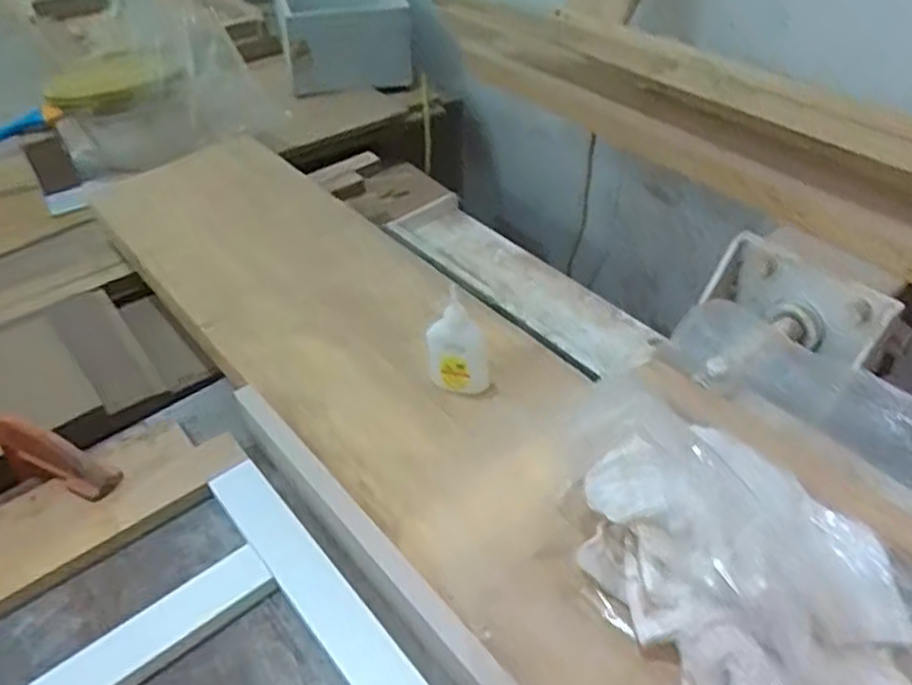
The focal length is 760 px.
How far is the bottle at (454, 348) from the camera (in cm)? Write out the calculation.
Edge pixels: (452, 287), (465, 395)
Real size: about 8.1 cm
Size in pixels = sqrt((465 - 452)^2 + (395 - 287)^2) = 109 px
Depth = focal length * real size / size in pixels = 760 * 8.1 / 109 = 56.5 cm
